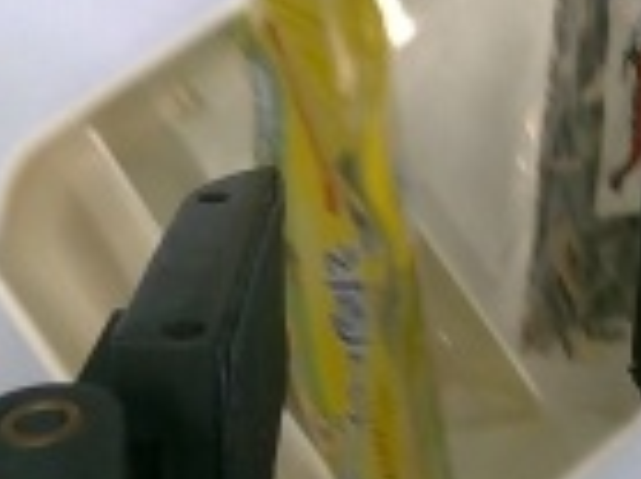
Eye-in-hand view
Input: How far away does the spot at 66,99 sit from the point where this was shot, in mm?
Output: 309 millimeters.
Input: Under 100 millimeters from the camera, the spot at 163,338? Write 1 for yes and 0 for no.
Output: 1
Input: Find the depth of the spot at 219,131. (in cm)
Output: 31.2 centimeters.
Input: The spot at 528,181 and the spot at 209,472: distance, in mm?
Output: 266 millimeters.
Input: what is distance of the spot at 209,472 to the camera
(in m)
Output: 0.073 meters.
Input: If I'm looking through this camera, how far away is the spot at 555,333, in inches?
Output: 10.7 inches.
